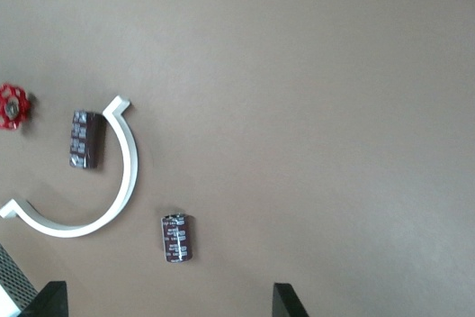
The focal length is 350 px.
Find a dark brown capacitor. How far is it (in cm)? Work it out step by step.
Location: (87, 131)
Edges: (84, 167), (89, 112)
Size in the image = sqrt((89 - 84)^2 + (167 - 112)^2) = 55 px
Actual size: about 5.9 cm
Depth = focal length * actual size / size in the image = 350 * 5.9 / 55 = 37.5 cm
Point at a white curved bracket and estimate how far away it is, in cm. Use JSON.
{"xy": [22, 208], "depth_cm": 39.5}
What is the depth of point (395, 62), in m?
0.339
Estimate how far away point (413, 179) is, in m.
0.344
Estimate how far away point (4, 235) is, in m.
0.427
